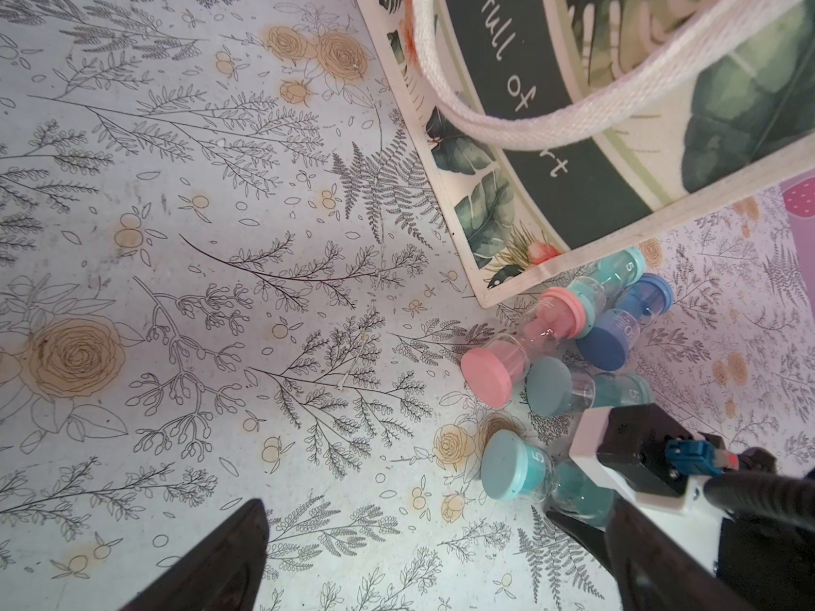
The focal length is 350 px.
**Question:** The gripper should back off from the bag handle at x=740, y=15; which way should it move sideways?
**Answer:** Left.

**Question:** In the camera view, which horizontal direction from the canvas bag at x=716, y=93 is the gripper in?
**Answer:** Left.

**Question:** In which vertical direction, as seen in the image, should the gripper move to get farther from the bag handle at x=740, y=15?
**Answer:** Down.

